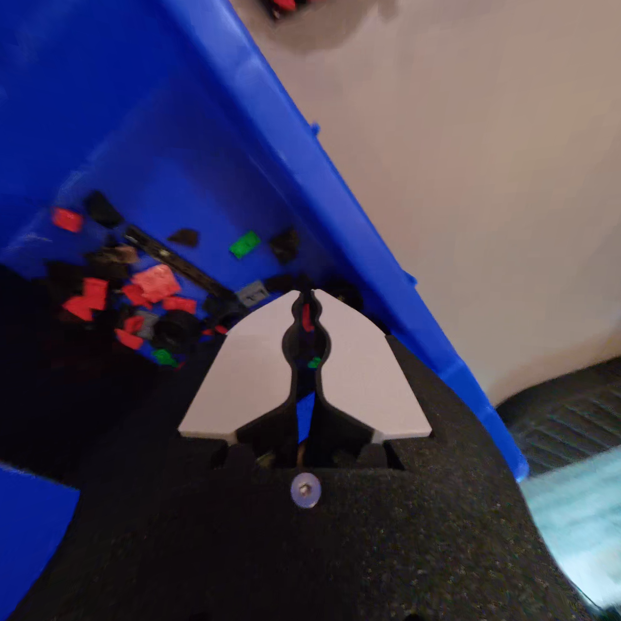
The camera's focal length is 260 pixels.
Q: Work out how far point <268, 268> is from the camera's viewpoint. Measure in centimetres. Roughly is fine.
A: 15 centimetres.
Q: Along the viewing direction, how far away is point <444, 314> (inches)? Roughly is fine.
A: 8 inches.
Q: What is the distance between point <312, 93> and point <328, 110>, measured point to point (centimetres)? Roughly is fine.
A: 1 centimetre.
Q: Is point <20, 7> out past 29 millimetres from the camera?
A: Yep.
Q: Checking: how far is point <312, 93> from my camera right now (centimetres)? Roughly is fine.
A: 12 centimetres.
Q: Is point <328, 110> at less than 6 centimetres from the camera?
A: Nope.
